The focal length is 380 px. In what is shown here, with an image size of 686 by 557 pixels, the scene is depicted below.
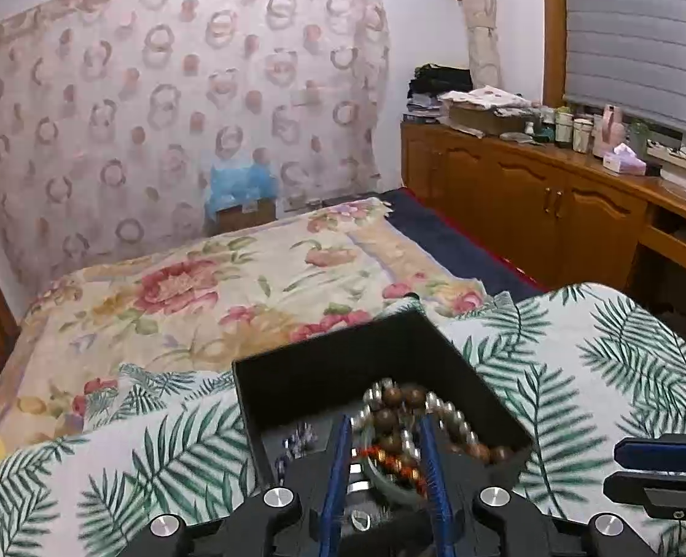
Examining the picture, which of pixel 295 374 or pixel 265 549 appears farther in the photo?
pixel 295 374

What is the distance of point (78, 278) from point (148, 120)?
3.060 ft

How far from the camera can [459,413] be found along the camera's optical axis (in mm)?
208

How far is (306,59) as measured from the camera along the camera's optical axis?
176.3 centimetres

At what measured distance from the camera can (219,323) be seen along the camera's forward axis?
83.9cm

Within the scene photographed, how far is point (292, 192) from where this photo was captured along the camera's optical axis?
206.0 cm

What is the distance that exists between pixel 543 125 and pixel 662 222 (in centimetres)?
82.4

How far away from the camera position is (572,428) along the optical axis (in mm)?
211

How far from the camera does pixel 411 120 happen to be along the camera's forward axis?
2095mm

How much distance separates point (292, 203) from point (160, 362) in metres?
1.476

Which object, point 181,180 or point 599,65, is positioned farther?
point 181,180

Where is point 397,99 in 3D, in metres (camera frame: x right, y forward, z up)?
(0.294, 2.064, 1.081)

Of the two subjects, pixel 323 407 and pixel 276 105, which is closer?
pixel 323 407

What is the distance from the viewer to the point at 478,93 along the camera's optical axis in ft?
5.364

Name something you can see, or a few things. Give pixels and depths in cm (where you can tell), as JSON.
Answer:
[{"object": "red bead bracelet", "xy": [394, 460]}, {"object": "black box", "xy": [363, 356], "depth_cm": 24.7}, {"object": "floral bedspread", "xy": [216, 288], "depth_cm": 100.0}]

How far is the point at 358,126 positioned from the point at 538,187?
1.080m

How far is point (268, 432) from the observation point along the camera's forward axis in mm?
231

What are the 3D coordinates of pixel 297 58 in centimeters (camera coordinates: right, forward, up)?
(-26.7, 174.8, 116.7)
